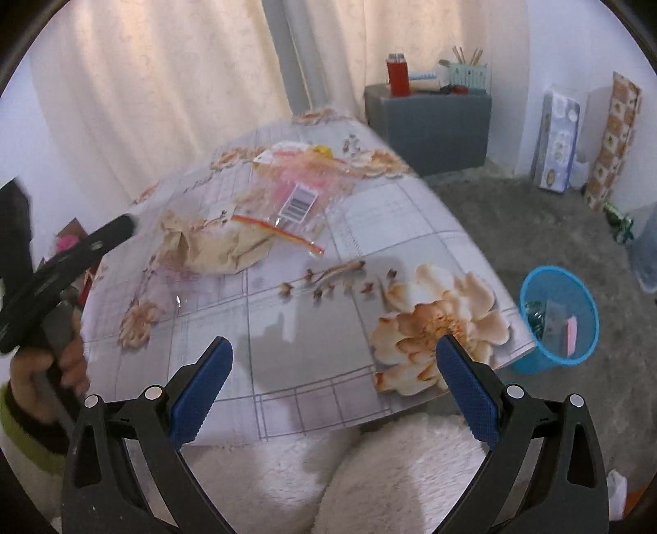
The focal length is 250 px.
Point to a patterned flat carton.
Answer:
(614, 144)

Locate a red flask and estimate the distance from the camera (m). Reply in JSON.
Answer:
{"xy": [399, 76], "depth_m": 0.763}

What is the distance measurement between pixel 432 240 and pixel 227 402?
23.9cm

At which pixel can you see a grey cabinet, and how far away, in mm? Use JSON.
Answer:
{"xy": [435, 127], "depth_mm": 918}

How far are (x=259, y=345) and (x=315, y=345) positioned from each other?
5.1cm

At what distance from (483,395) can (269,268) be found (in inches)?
9.13

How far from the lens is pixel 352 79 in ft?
2.995

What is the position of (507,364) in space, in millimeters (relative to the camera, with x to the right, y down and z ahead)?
(133, 73, 157)

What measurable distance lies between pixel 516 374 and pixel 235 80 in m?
1.432

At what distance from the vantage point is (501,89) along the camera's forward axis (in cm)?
80.3

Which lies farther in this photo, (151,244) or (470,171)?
(470,171)

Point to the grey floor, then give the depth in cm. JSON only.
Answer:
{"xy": [534, 230], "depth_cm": 79.9}

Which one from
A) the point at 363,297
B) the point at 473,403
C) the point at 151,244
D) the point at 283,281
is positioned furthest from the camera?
the point at 151,244

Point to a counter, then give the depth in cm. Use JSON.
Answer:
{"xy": [288, 329], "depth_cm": 21.1}

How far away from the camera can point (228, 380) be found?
0.189 metres

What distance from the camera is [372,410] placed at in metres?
0.160

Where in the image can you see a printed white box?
(559, 140)

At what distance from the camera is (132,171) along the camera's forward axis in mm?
918

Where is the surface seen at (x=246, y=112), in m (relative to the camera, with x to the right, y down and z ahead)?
(-0.400, -0.696, 0.888)

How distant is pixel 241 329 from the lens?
0.718 ft

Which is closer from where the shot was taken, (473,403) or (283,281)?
(473,403)

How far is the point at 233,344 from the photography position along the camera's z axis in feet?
0.689

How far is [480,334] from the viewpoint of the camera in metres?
0.170
